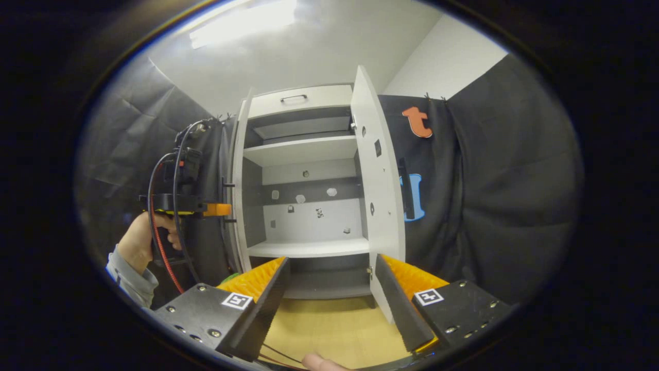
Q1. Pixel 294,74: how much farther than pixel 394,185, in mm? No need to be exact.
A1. The extra depth of pixel 294,74 over pixel 394,185 is 1432 mm.

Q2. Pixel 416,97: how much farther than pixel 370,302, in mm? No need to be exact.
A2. The extra depth of pixel 416,97 over pixel 370,302 is 431 mm.

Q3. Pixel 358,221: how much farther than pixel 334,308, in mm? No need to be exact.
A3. The extra depth of pixel 358,221 over pixel 334,308 is 287 mm.

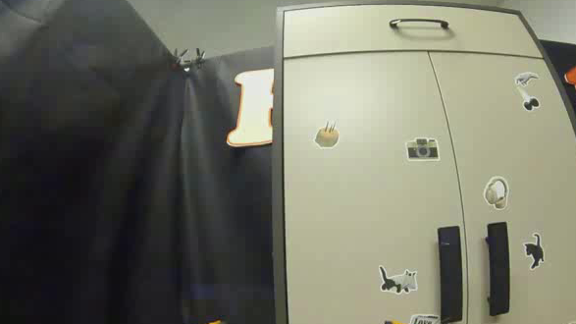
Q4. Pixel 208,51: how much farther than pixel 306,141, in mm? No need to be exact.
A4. The extra depth of pixel 208,51 over pixel 306,141 is 750 mm.

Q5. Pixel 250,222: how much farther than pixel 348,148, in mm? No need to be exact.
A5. The extra depth of pixel 250,222 over pixel 348,148 is 444 mm.

